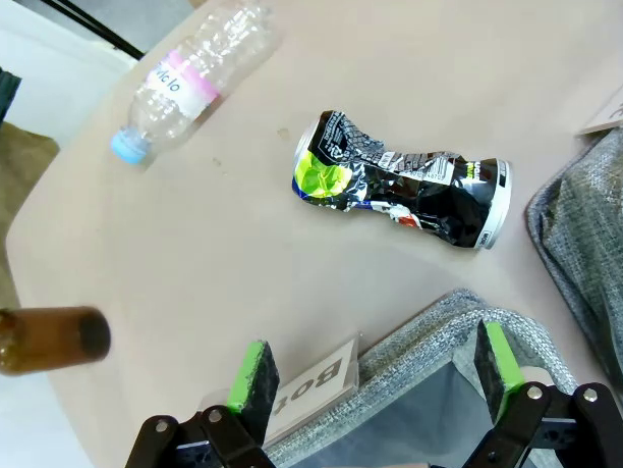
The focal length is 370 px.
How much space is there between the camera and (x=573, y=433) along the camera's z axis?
0.073 meters

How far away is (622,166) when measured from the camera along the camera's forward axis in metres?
0.126

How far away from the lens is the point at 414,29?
0.838ft

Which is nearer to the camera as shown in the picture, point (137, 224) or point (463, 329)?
point (463, 329)

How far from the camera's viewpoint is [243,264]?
267 millimetres

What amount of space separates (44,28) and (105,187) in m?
0.916

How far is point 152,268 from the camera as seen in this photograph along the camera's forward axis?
289mm

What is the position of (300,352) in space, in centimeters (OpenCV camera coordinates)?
(-0.7, 8.2, 24.9)

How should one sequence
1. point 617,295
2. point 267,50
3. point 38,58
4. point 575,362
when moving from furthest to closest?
point 38,58
point 267,50
point 575,362
point 617,295

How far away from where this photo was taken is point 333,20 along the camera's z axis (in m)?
0.274

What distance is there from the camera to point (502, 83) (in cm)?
23.3

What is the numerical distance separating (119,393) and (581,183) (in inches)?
15.14

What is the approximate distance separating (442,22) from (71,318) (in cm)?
39.4

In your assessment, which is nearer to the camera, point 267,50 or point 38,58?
point 267,50

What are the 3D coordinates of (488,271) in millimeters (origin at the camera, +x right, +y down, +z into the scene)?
(116, 24, 223)

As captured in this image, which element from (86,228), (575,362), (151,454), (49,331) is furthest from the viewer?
(86,228)

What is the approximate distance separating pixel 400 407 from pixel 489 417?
0.200 feet

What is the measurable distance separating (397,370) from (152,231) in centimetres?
23.1

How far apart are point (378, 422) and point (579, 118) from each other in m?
0.262

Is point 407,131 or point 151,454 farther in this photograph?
point 407,131

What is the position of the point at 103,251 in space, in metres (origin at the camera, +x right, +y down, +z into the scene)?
(-0.194, 0.015, 0.307)

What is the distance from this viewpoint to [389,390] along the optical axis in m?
0.159

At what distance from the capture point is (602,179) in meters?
0.136
